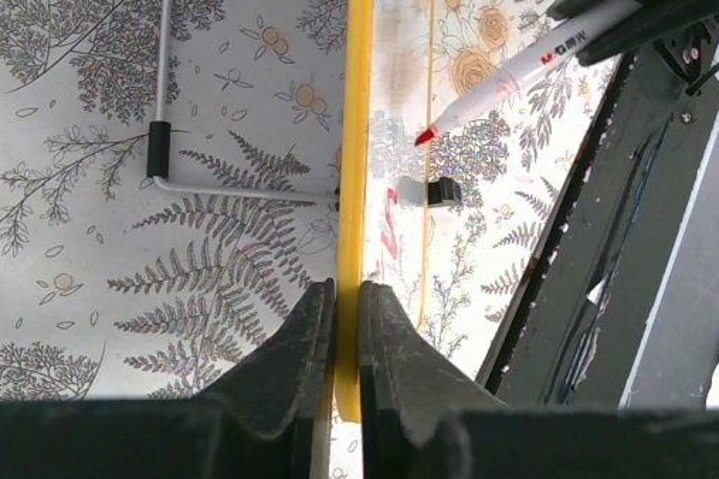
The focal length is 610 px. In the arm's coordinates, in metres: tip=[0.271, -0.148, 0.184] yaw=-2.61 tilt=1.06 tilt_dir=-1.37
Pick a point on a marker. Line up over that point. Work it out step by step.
Marker: pixel (583, 27)
Spot straight below the gripper: (176, 288)
Gap right in the picture ~ 0.070 m
Gap up in the picture ~ 0.080 m
Picture right, in the arm's axes = (cos(yaw), sin(yaw)) = (cos(-2.61), sin(-2.61)) = (-0.862, -0.507)
Picture up, in the arm's axes = (-sin(yaw), cos(yaw)) = (0.507, -0.862)
Move = gap right * picture right + gap up * picture up = 0.070 * (-0.862, -0.507) + 0.080 * (0.507, -0.862) = (-0.020, -0.104) m
New position = tip + move = (0.271, -0.148) + (-0.020, -0.104) = (0.251, -0.252) m
Distance to move = sqrt((-0.020)**2 + (-0.104)**2) = 0.106 m
Lined up before moving (within 0.02 m)? 0.106 >= 0.02, so no
